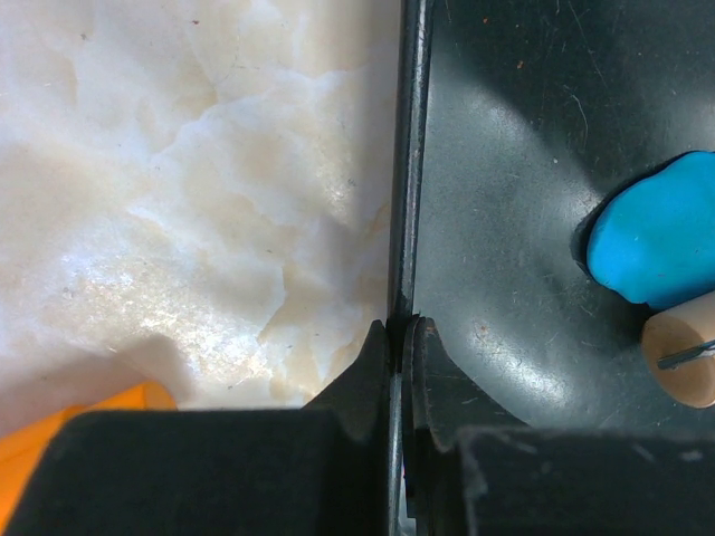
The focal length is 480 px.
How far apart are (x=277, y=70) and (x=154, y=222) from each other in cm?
5.3

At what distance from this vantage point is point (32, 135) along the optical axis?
4.81 inches

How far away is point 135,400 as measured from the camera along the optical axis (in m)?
0.14

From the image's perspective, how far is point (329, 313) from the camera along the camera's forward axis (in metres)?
0.16

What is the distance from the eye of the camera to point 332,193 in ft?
0.48

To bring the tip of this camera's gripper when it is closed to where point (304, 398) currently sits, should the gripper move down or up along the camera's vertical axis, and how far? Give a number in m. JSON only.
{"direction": "down", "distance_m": 0.026}

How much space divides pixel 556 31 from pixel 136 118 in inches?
4.83

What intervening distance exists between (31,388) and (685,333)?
223 millimetres

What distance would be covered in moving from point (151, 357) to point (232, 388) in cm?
2.7

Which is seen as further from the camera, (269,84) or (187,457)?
(269,84)

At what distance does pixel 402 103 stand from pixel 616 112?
8.3cm

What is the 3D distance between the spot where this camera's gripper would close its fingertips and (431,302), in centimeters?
2.4

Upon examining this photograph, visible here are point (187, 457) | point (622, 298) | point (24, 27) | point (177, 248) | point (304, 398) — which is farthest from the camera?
point (622, 298)

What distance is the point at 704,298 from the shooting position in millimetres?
185

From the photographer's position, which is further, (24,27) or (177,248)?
(177,248)

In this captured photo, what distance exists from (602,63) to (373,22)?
7.8 cm

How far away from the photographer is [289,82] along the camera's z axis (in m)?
0.13

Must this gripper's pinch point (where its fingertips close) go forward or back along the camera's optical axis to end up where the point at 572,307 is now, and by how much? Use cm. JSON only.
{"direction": "forward", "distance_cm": 3.9}

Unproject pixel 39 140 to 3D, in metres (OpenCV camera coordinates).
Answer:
(-0.076, -0.031, 0.123)

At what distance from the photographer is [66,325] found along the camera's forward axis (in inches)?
5.57

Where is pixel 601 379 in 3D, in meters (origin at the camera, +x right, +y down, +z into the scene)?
(0.111, 0.050, 0.208)

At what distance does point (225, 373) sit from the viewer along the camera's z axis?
160mm

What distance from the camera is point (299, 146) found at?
13.9cm

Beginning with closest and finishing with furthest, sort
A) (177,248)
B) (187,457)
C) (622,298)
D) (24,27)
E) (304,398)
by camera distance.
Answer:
(187,457) < (24,27) < (177,248) < (304,398) < (622,298)

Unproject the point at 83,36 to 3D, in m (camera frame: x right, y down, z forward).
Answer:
(-0.063, -0.053, 0.117)

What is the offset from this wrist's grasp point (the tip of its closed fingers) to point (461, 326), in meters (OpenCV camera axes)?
(0.023, 0.002, 0.027)

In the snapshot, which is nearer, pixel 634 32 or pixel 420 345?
pixel 420 345
